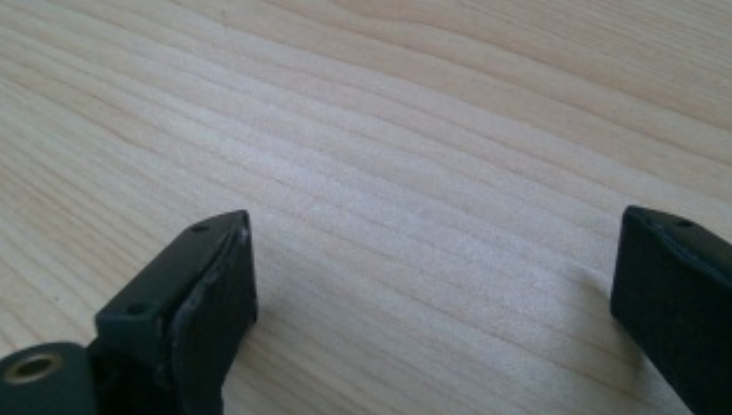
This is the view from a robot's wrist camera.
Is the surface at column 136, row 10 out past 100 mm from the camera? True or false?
True.
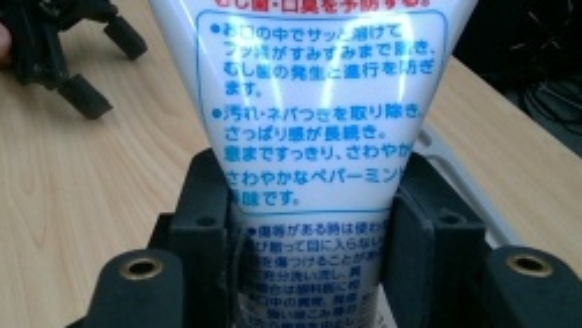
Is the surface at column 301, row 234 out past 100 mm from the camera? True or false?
False.
